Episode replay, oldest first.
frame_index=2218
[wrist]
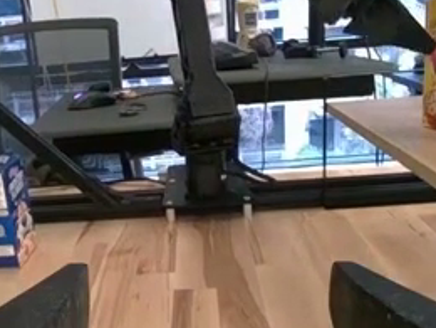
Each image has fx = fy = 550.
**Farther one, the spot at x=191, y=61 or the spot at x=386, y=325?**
the spot at x=191, y=61

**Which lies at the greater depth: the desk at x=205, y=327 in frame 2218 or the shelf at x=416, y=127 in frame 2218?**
the shelf

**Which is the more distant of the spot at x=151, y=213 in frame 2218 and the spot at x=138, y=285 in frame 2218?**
the spot at x=151, y=213 in frame 2218

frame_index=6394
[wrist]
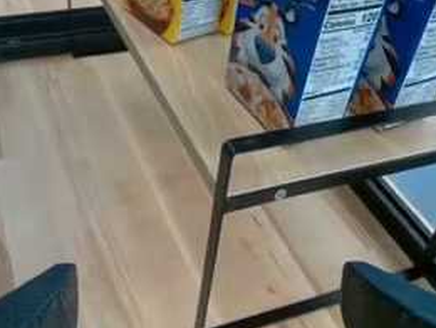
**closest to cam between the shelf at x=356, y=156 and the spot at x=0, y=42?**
the shelf at x=356, y=156

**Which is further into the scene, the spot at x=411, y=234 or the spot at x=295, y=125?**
the spot at x=411, y=234

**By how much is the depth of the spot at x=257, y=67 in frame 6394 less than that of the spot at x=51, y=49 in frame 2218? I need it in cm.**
157.1 cm

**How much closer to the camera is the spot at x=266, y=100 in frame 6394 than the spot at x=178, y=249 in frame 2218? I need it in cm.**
32.7 cm

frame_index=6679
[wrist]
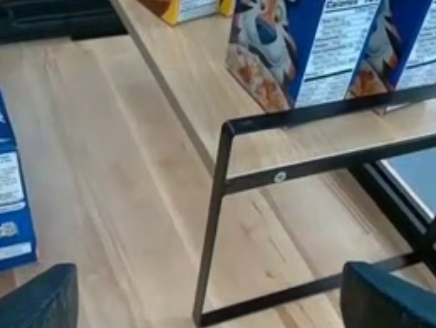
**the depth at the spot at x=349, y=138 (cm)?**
33.0 cm

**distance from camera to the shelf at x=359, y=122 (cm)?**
34.2 cm

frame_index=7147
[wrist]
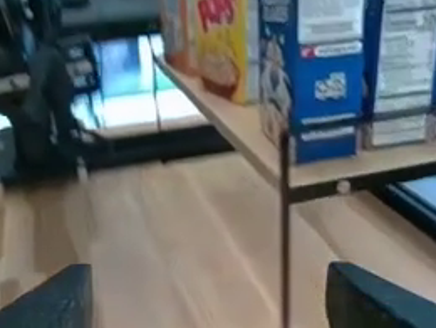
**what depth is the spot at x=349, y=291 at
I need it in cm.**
9.6 cm

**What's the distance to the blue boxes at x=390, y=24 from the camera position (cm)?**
33.2 cm

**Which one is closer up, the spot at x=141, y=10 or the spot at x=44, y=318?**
the spot at x=44, y=318

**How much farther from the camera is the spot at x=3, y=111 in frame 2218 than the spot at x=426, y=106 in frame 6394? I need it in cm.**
39.7 cm

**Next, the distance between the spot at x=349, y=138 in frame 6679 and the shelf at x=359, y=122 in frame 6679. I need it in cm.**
1.9 cm

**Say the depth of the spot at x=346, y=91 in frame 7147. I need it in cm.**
33.4 cm

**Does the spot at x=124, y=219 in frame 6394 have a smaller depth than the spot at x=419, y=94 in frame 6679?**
no

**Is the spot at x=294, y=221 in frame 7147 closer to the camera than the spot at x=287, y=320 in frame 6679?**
no

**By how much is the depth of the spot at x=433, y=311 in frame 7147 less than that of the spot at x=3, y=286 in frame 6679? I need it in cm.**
30.6 cm

